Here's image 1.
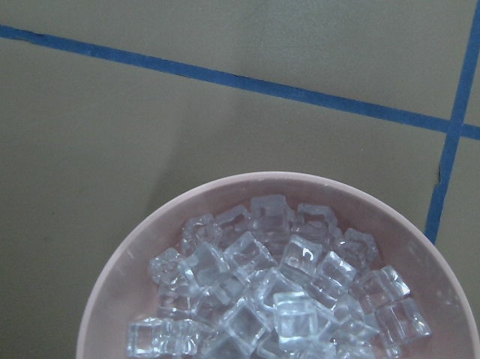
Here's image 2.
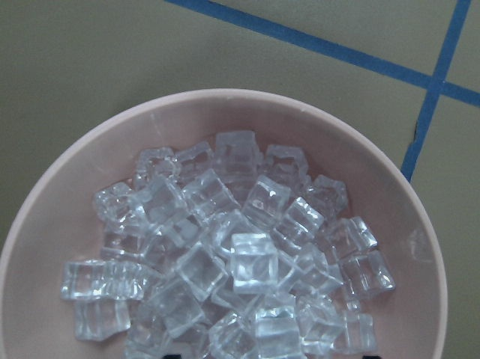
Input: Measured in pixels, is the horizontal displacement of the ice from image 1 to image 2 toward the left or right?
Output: left
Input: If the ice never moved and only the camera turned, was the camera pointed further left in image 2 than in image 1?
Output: no
